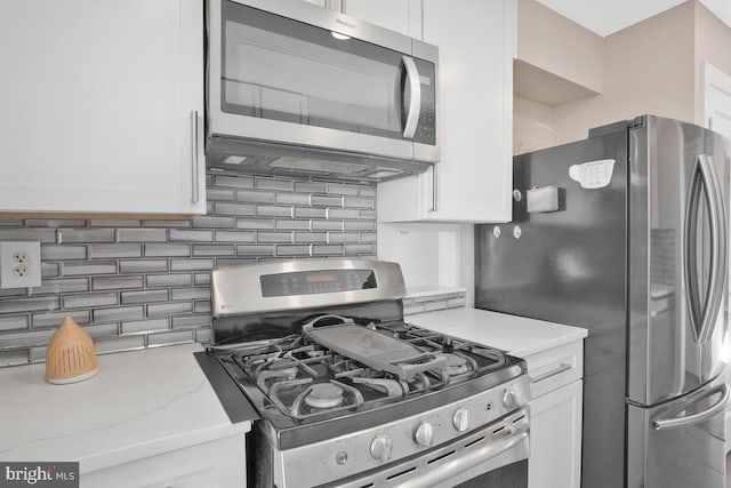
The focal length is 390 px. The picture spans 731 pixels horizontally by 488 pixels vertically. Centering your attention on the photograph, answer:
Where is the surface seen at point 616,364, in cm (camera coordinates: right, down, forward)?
(97, 46, 150)

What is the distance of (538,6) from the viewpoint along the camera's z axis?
7.11ft

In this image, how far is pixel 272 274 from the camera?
140cm

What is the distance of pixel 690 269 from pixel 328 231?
4.71 feet

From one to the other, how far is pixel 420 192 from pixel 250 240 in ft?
2.28

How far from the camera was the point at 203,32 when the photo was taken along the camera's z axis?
1091mm

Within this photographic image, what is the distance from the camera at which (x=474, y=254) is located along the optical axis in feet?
6.95

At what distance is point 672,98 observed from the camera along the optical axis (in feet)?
7.48

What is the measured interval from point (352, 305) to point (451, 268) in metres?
0.69

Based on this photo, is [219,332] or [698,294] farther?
[698,294]

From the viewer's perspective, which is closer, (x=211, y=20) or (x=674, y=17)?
(x=211, y=20)

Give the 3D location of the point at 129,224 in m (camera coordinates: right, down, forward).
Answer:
(-0.77, -0.06, 1.27)

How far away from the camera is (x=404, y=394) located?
0.93 m

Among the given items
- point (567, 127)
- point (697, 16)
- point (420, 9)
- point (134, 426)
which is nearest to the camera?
point (134, 426)

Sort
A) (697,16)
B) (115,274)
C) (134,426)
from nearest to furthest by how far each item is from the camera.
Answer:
(134,426)
(115,274)
(697,16)

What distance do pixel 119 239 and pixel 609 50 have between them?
2.99 meters

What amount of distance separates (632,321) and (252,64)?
62.2 inches

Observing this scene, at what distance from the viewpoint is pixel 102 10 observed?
0.96 m

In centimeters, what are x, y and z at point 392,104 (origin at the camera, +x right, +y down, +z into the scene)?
(9, -48, 135)

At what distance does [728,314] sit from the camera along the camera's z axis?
1.76m

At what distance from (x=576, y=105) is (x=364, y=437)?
2.75 meters

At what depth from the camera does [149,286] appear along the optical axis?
1.30m
